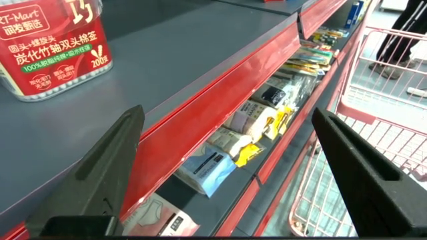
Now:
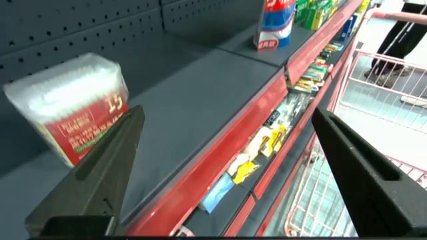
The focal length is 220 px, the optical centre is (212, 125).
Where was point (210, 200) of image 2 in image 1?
[210, 183]
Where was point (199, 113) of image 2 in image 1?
[196, 50]
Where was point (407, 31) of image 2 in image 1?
[415, 19]
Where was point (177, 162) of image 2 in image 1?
[165, 94]
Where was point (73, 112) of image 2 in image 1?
[13, 2]
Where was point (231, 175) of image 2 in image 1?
[232, 156]
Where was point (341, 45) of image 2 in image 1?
[347, 32]
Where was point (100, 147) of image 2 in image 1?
on the gripper
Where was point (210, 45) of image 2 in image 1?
out of view
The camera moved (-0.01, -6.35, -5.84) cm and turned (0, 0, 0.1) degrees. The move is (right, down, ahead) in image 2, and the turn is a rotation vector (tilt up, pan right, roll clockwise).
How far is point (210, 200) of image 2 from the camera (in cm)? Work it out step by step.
Same point in image 1: (210, 183)
Lens distortion: small
With the camera's turn undone = (210, 183) rotated by (0, 0, -0.1) degrees = (210, 183)
Disparity in y = 183 - 200 = -17 px
Pixels from centre = 183 - 125 = 58 px
Depth = (focal length * move down - pixels from centre * move ahead) / disparity = (220 * (-6.35) - 58 * (-5.84)) / (-17) = (-1397 - (-338.72)) / (-17) = -1058.28 / (-17) = 62.3 cm
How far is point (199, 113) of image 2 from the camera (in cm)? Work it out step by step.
Same point in image 1: (196, 50)
Lens distortion: small
With the camera's turn undone = (196, 50) rotated by (0, 0, -0.1) degrees = (196, 50)
Disparity in y = 50 - 113 = -63 px
Pixels from centre = 50 - 125 = -75 px
Depth = (focal length * move down - pixels from centre * move ahead) / disparity = (220 * (-6.35) - (-75) * (-5.84)) / (-63) = (-1397 - 438) / (-63) = -1835 / (-63) = 29.1 cm
